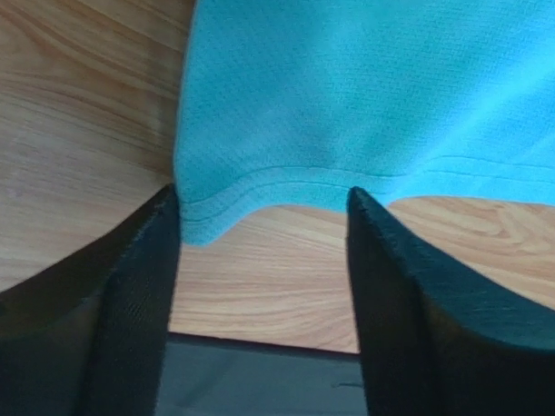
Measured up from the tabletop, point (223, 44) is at 0 mm.
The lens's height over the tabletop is 106 mm.
